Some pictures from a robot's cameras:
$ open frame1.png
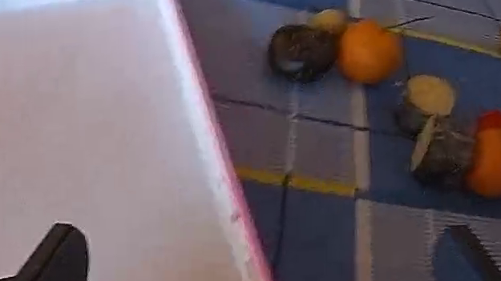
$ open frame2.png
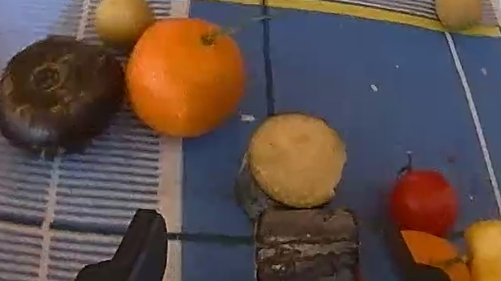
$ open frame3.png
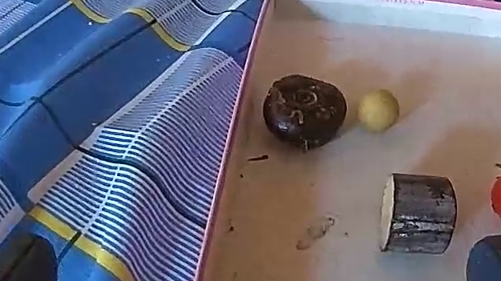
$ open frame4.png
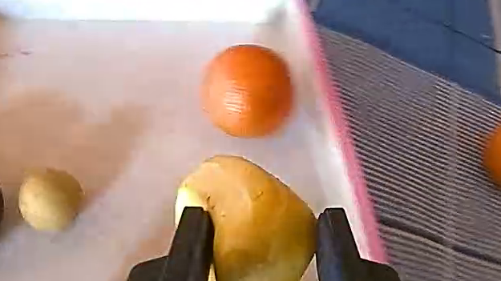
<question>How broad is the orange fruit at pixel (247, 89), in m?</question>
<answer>Approx. 0.039 metres</answer>
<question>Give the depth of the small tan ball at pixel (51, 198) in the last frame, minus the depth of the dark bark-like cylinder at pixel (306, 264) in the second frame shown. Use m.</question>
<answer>0.027 metres</answer>
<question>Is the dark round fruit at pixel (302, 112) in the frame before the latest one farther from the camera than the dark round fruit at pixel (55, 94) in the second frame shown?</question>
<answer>Yes</answer>
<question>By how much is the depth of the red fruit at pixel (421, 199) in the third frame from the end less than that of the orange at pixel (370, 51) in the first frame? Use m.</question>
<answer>0.142 metres</answer>
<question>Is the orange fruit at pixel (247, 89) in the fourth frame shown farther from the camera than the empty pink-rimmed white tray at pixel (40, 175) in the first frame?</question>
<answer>No</answer>
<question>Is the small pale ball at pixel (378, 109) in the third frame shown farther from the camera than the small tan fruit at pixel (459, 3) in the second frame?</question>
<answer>Yes</answer>
